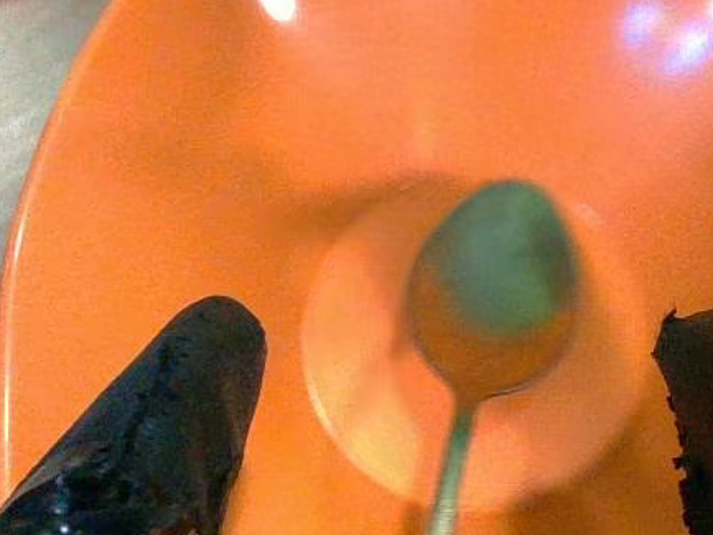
Q: Give me the depth of the surface at [685, 440].
A: 0.09 m
B: 0.14 m
A: A: 0.09 m
Q: How far is the surface at [173, 479] from the surface at [479, 69]?
A: 0.06 m
B: 0.13 m
C: 0.03 m
A: B: 0.13 m
Q: Would you say the surface at [94, 280] or the surface at [173, 479] is farther from the camera?
A: the surface at [94, 280]
B: the surface at [173, 479]
A: A: the surface at [94, 280]
Q: I need to know: is the surface at [168, 476] nearer the camera than the surface at [479, 69] is?
A: Yes
B: No
A: A: Yes
Q: Tell me the distance from the viewpoint to the surface at [149, 109].
A: 0.15 m
B: 0.07 m
A: A: 0.15 m
Q: The surface at [351, 361] is how far from the camera?
A: 0.31 m
B: 0.17 m
A: B: 0.17 m
